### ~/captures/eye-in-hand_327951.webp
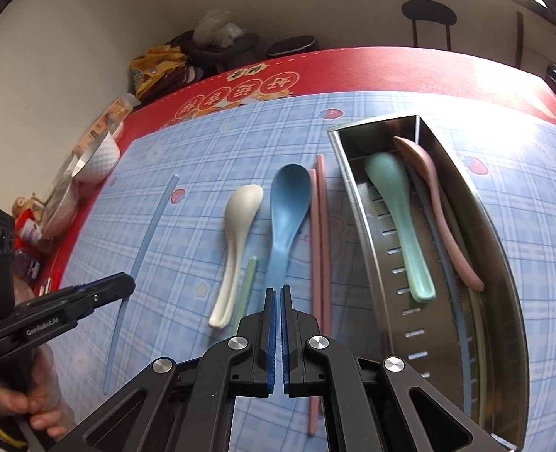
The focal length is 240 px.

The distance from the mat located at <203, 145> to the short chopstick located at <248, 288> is 24.4 cm.
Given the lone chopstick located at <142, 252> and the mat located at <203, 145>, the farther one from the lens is the mat.
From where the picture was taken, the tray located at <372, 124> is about 18.8 cm away.
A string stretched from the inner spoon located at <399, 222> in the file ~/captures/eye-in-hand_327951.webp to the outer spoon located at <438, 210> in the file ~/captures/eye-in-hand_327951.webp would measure 3.3 cm.
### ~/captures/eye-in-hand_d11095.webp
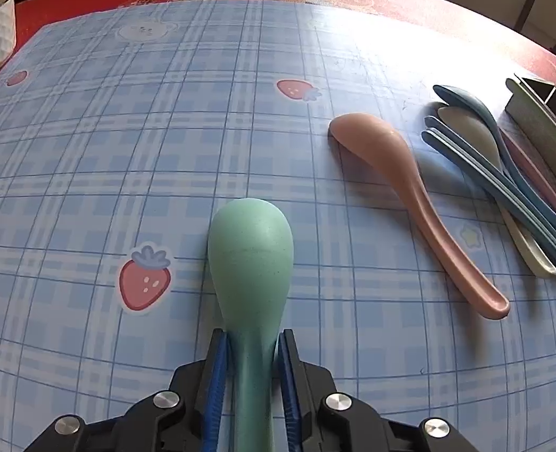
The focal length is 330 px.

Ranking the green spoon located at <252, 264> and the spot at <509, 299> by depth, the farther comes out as the spot at <509, 299>.
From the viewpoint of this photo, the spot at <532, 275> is 15.7 cm away.
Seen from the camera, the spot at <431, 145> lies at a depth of 17.8 cm.
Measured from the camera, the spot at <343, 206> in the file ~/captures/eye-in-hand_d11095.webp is 16.5 cm away.
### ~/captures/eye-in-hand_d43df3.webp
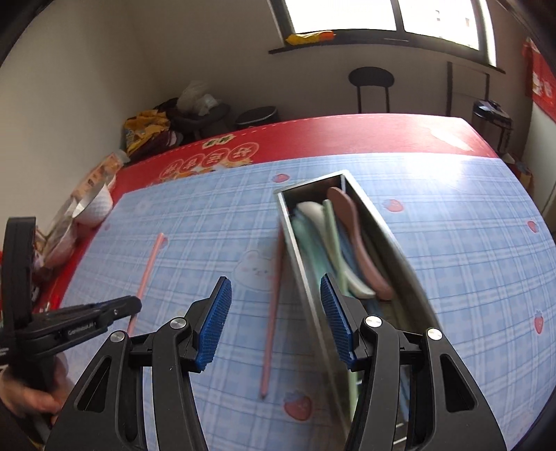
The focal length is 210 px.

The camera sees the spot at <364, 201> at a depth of 21.1 cm.
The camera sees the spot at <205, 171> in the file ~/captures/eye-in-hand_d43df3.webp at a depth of 44.0 cm.
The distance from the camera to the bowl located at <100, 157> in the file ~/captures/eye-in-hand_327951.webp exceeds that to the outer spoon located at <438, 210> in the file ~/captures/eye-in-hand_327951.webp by 27.2 cm.
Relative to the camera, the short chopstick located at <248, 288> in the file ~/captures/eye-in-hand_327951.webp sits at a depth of 19.1 cm.
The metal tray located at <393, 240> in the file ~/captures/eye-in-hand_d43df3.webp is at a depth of 17.2 cm.
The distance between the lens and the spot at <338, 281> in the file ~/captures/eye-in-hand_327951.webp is 17.1 cm.
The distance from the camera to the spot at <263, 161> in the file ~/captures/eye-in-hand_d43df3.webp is 39.7 cm.
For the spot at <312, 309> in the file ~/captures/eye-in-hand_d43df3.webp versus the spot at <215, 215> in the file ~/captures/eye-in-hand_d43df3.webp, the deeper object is the spot at <215, 215> in the file ~/captures/eye-in-hand_d43df3.webp.
